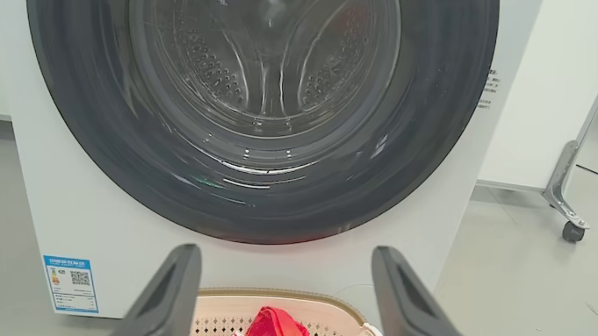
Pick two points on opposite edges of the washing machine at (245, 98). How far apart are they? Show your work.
Real size ≈ 60.4 cm
Endpoints: (9, 98), (503, 98)
Size in the image = 503 - 9 = 494 px
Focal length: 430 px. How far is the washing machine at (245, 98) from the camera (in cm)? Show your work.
Distance = focal length * real size / size in the image = 430 * 60.4 / 494 = 52.6 cm
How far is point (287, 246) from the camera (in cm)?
59.9
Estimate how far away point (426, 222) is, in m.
0.596
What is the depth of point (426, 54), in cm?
48.1
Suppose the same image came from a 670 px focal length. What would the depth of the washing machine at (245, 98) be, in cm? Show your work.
Distance = focal length * real size / size in the image = 670 * 60.4 / 494 = 81.9 cm
